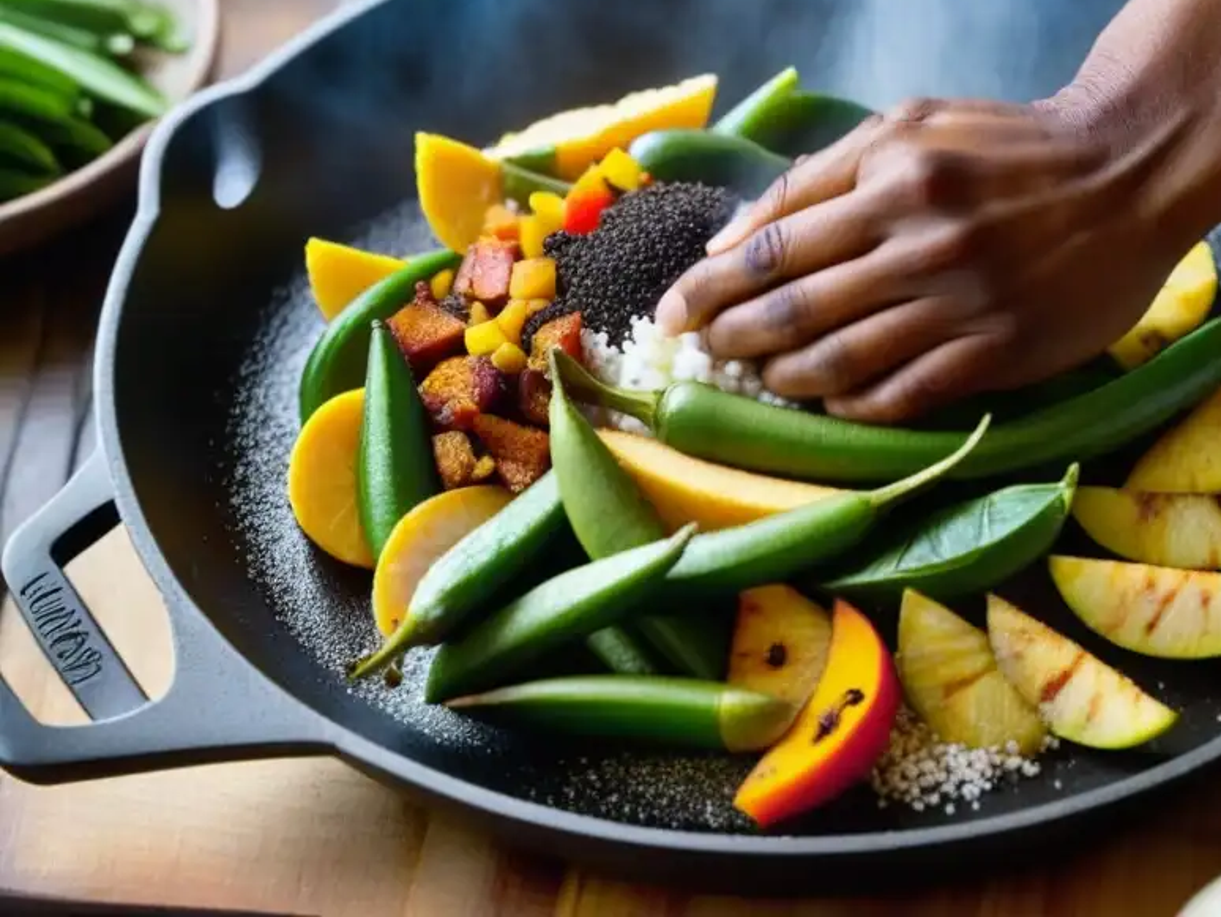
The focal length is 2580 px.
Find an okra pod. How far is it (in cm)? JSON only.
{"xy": [641, 712], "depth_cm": 60.2}
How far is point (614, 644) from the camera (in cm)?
62.6
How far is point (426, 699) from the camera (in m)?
0.622
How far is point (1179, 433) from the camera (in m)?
0.669
